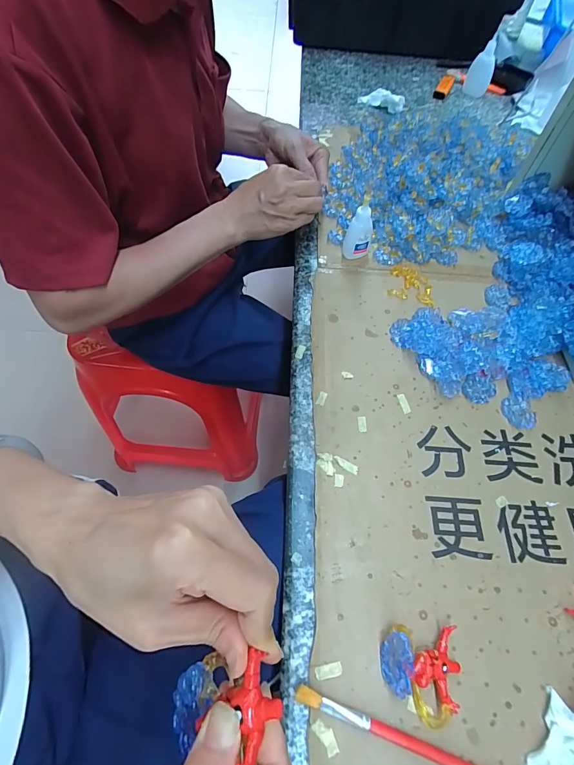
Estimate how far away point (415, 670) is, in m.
0.244
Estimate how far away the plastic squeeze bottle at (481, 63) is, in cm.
70.0
